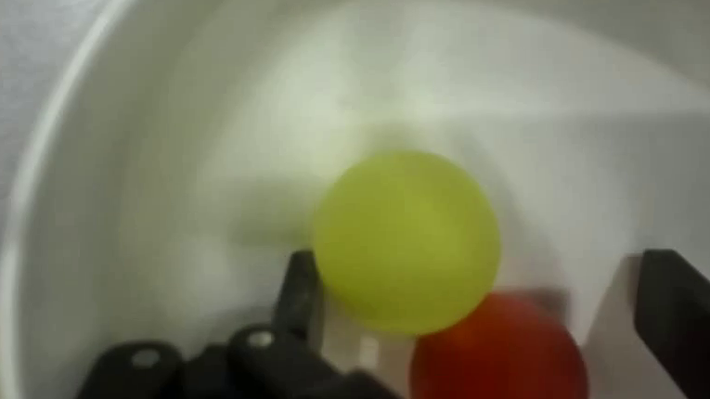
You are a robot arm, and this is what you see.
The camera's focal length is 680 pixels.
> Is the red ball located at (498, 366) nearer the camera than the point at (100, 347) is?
nope
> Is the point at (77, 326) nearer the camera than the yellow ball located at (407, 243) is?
yep
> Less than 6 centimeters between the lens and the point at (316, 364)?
nope
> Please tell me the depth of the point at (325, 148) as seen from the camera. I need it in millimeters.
The point at (325, 148) sits about 162 millimeters away.
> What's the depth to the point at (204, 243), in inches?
Estimated at 6.1 inches.
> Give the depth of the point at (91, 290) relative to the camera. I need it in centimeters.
That's 11.8 centimeters.
